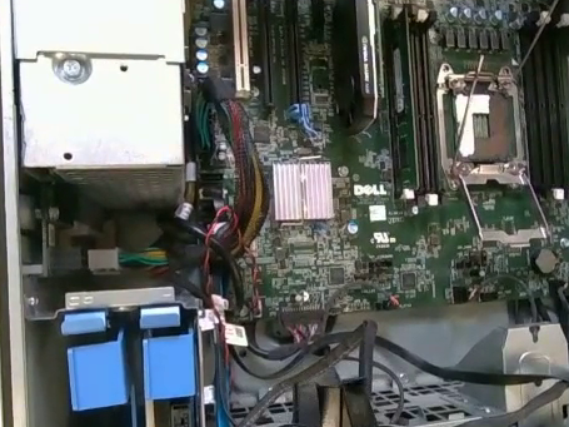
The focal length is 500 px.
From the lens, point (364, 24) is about 31.8 cm away.
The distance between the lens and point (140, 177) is 22.7 cm.
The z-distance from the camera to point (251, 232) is 29.7 cm.
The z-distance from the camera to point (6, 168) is 19.0 cm.
